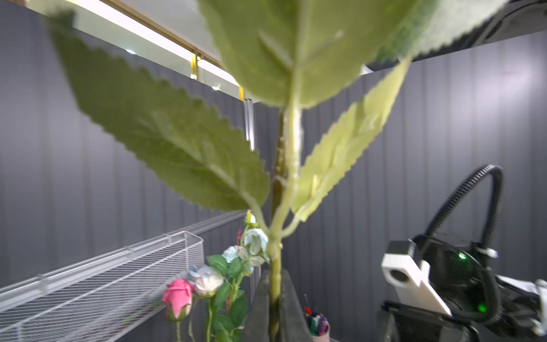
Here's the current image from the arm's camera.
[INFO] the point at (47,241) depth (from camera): 36 cm
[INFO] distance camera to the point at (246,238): 43 cm
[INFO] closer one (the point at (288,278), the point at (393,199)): the point at (288,278)
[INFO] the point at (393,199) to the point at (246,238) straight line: 53 cm
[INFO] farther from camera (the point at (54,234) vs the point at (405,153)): the point at (405,153)
